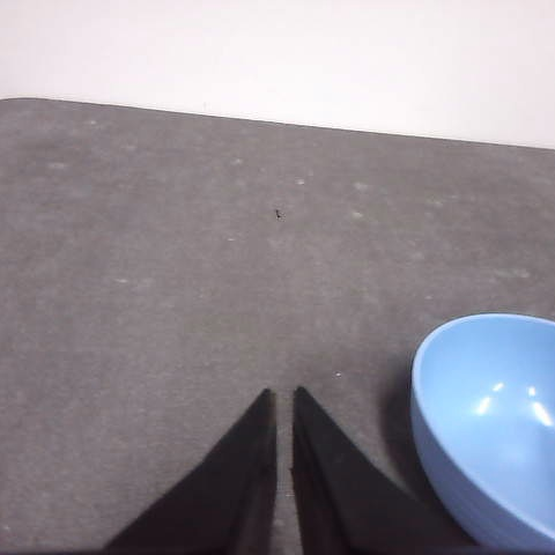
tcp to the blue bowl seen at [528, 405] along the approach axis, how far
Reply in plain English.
Moving straight along its axis, the tool tip reaches the level of the blue bowl after 14.5 cm.
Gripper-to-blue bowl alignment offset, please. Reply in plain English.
In the wrist camera view, aligning the jaws with the blue bowl takes a move of 13.5 cm to the right and 9.8 cm down.
